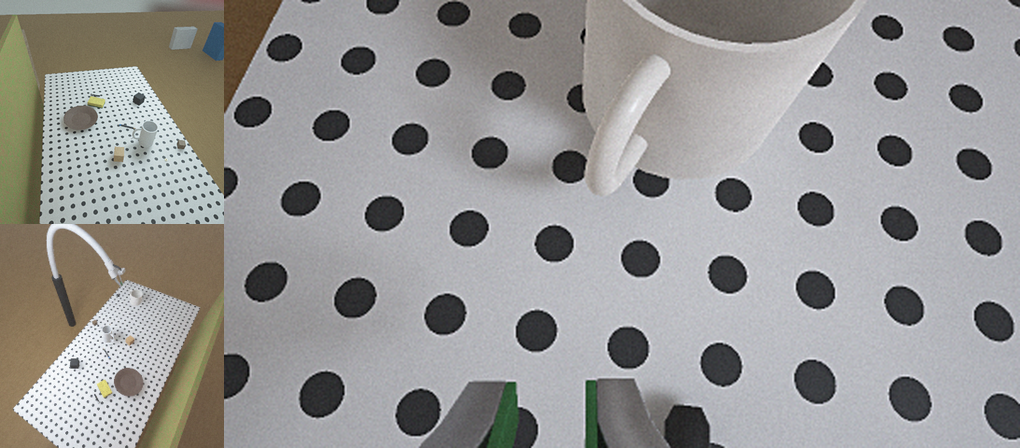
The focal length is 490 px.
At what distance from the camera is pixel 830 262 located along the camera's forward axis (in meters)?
0.214

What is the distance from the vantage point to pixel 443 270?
19.5 centimetres

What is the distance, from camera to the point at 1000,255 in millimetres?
224

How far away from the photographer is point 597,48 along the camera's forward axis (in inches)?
6.96

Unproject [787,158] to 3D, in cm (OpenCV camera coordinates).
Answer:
(7.4, -3.0, 23.0)

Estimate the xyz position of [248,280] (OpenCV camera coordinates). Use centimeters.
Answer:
(-14.8, 2.2, 18.5)

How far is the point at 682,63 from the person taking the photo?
151 millimetres

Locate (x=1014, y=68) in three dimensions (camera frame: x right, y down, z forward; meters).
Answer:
(0.194, -0.078, 0.261)

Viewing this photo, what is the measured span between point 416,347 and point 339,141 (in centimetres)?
9.9

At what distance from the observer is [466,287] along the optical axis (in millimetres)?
194

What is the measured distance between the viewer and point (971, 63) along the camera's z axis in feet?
0.853

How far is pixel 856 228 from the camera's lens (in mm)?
221

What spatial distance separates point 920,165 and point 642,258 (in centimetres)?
13.7

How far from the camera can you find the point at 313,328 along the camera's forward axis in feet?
0.596
